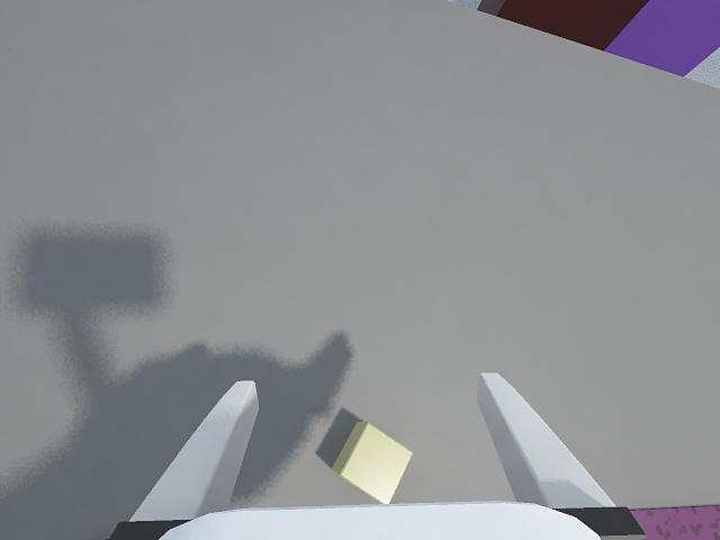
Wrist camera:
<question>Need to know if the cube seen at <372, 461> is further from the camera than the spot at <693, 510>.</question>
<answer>no</answer>
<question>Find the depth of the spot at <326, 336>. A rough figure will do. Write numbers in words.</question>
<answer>two hundred six millimetres</answer>
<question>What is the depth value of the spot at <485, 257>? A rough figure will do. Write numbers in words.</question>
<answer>two hundred forty-eight millimetres</answer>
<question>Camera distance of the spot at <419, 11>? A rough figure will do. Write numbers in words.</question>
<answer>three hundred twenty-four millimetres</answer>
